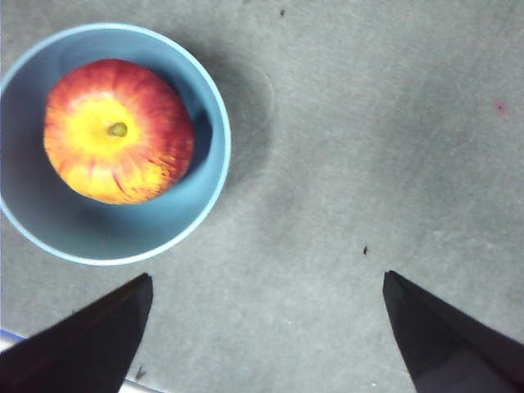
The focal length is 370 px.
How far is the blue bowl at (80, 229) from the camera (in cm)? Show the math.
Actual span ≈ 12.0 cm
Edge pixels: (115, 23), (115, 264)
Apparent span = 264 - 23 = 241 px
Depth = focal length * actual span / apparent span = 370 * 12.0 / 241 = 18.4 cm
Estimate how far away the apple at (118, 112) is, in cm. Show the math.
Actual span ≈ 6.9 cm
Edge pixels: (118, 60), (118, 203)
Apparent span = 203 - 60 = 143 px
Depth = focal length * actual span / apparent span = 370 * 6.9 / 143 = 17.9 cm
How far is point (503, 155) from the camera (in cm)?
25.0
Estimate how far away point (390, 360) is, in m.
0.241
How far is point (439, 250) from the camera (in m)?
0.246
